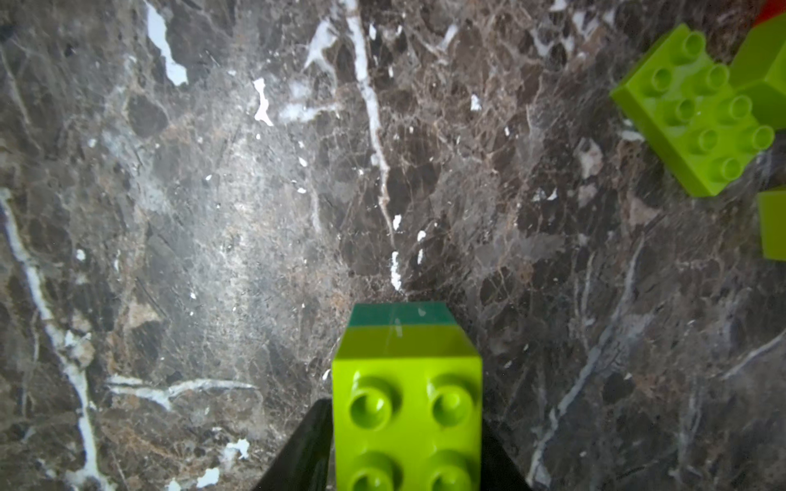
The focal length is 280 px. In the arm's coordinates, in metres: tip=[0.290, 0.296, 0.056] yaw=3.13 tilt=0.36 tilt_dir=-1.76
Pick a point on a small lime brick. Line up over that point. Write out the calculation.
Small lime brick: pixel (407, 365)
Spot straight below the gripper: (385, 349)
Gap right in the picture ≈ 0.001 m
Gap up in the picture ≈ 0.033 m (measured in the arm's xy plane; from this camera angle, the point appears below the landing spot)
Picture right, in the arm's axes = (cos(yaw), sin(yaw)) = (cos(3.13), sin(3.13)) = (-1.000, 0.012)
Picture up, in the arm's axes = (-sin(yaw), cos(yaw)) = (-0.012, -1.000)
Move = gap right × picture right + gap up × picture up = 0.001 × (-1.000, 0.012) + 0.033 × (-0.012, -1.000) = (-0.001, -0.033) m
New position = tip + move = (0.290, 0.296) + (-0.001, -0.033) = (0.289, 0.263) m
Distance to move = √((-0.001)² + (-0.033)²) = 0.033 m
Already lined up (within 0.02 m)? 0.033 ≥ 0.02, so no
